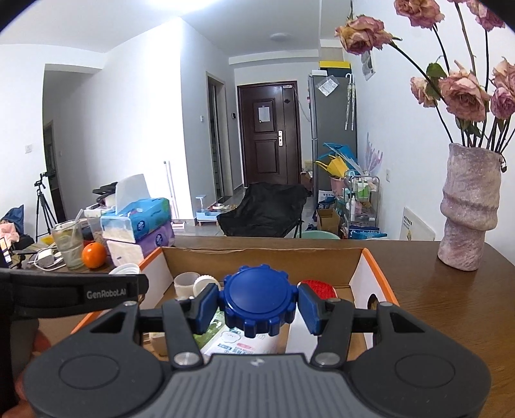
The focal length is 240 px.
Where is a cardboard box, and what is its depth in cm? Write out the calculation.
Position in the image: (328, 218)
Edge pixels: (317, 222), (340, 221)
Size in pixels = sqrt((340 - 317)**2 + (222 - 221)**2) = 23 px
Real size ~ 21.4 cm
Depth = focal length * real size / size in pixels = 240 * 21.4 / 23 = 223.3 cm
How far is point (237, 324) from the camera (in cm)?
12.9
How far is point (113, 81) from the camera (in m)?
2.346
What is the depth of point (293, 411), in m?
0.038
